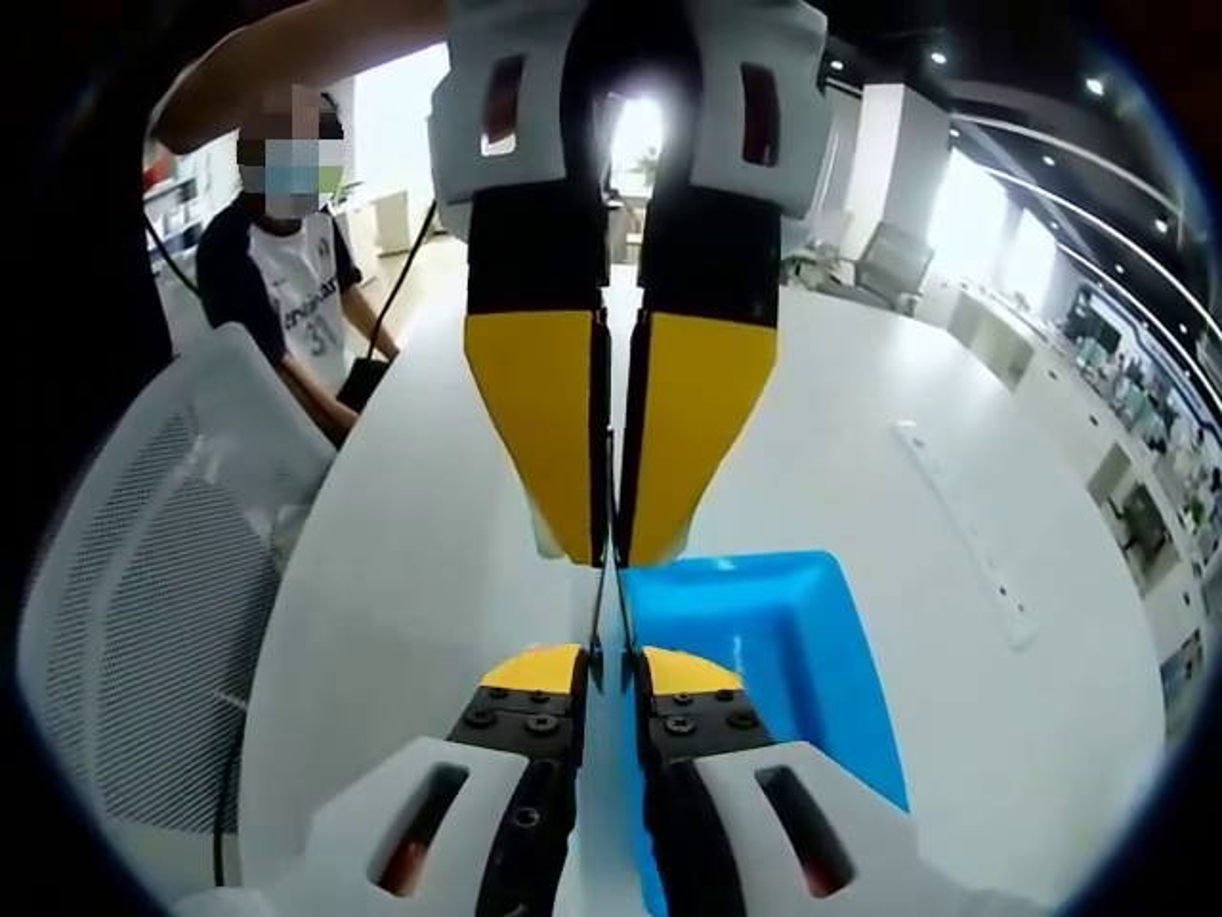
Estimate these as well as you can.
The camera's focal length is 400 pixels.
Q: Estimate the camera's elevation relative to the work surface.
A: 215 millimeters.
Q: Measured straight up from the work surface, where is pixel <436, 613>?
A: 0 millimeters.
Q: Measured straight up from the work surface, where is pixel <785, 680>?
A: 0 millimeters.
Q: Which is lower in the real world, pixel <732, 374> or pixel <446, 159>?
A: Pixel <732, 374>.
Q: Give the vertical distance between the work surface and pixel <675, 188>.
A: 210 millimeters.
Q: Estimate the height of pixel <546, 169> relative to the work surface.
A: 212 millimeters.
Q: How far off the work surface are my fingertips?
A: 83 millimeters.
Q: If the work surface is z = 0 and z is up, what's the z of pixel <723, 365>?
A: 185 millimeters.
